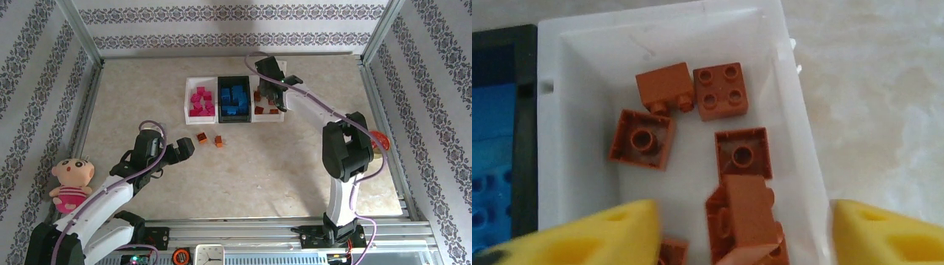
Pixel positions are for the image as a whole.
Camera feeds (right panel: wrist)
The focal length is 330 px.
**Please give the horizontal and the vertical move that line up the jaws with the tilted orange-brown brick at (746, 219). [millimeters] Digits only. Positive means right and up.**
(1, -16)

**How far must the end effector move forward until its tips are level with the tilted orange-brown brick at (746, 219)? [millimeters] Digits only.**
14

